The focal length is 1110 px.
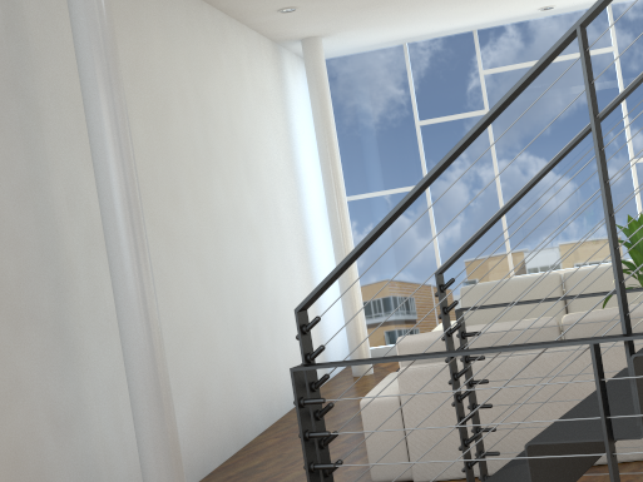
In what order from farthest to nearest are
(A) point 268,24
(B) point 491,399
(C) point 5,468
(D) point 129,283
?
(A) point 268,24
(B) point 491,399
(D) point 129,283
(C) point 5,468

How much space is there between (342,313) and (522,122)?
79.6 inches

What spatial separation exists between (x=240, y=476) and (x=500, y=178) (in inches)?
171

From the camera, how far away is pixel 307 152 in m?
8.30

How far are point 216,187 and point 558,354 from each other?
2.38 meters

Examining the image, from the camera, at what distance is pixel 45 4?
4139 millimetres

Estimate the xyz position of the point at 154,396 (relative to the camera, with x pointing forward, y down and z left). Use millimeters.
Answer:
(3789, 532, 571)

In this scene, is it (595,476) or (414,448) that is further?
(414,448)

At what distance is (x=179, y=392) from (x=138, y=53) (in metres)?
1.54

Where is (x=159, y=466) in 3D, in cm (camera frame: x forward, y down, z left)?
(378, 77, 55)

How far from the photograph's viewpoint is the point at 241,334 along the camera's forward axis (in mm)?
5932

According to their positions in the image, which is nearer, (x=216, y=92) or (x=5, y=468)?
(x=5, y=468)

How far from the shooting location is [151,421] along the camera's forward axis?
378cm

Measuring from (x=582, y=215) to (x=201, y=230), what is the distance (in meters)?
3.93

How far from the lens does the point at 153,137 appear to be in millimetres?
5065

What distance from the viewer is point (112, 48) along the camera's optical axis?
382cm

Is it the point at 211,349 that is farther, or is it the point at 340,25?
the point at 340,25

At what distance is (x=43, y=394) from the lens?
364cm

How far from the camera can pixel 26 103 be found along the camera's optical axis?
3.86 metres

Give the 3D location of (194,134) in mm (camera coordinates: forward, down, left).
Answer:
(5675, -544, 647)

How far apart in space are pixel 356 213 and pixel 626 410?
6364 mm

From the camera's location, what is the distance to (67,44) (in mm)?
4273

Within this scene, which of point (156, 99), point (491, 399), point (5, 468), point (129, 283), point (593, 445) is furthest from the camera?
point (156, 99)
